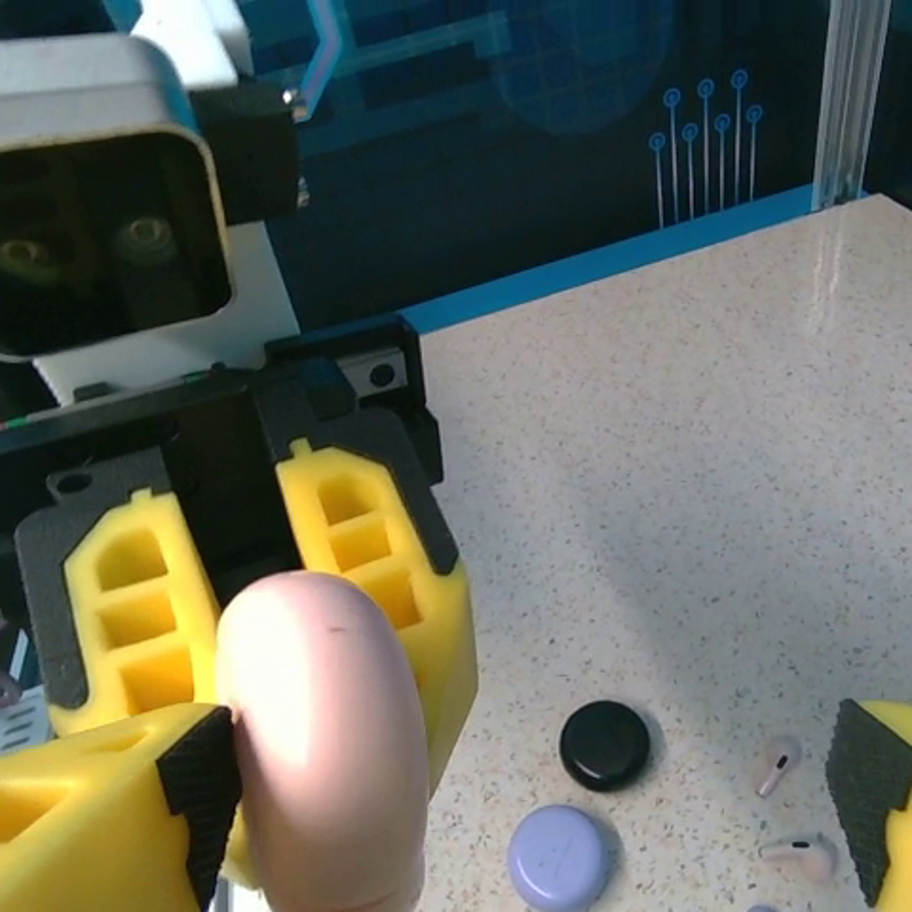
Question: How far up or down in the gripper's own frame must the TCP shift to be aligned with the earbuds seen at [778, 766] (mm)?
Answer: Down 234 millimetres

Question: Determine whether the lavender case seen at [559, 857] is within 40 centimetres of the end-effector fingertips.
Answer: Yes

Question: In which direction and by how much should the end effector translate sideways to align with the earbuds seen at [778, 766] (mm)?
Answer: Right 128 millimetres

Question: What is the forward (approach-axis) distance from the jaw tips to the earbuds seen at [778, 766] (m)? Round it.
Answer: 0.20 metres

